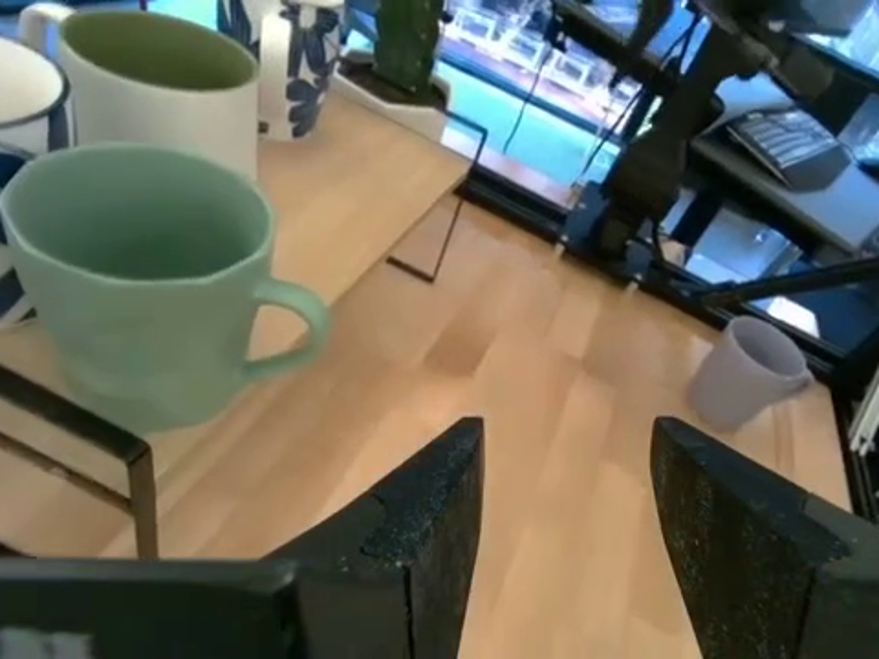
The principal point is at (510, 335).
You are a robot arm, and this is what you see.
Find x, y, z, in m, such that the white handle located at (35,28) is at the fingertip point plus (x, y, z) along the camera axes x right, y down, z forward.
(-0.268, -0.186, 0.209)
